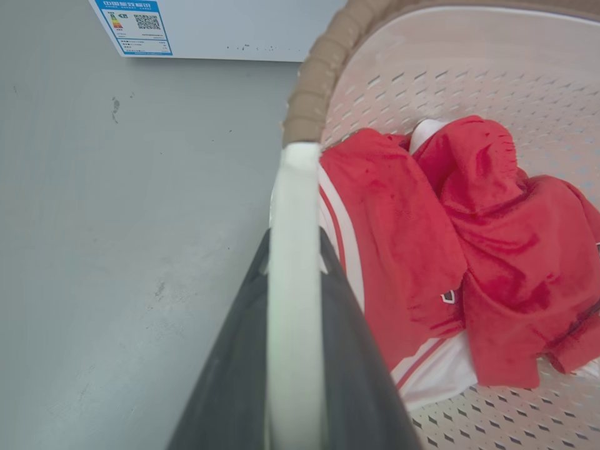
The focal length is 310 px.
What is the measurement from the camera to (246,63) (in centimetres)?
47.7

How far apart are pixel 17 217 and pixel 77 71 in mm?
235

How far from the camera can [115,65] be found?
461mm

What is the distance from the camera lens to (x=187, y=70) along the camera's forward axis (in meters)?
0.461

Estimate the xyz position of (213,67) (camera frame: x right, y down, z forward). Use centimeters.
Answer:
(-13.4, -24.4, 46.6)

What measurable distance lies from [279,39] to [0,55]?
1.439ft

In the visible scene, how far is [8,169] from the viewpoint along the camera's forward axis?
42.3 centimetres

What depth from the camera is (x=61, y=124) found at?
0.440 metres

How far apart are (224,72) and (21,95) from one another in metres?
0.308

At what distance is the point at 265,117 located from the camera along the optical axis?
0.441 metres

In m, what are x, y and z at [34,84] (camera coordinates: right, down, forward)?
(-0.404, -0.215, 0.449)

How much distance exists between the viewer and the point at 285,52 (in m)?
0.431

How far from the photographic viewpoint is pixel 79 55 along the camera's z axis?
1.514 ft

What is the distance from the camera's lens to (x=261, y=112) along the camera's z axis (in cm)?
44.4

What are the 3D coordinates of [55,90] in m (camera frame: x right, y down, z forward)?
(-0.370, -0.204, 0.450)
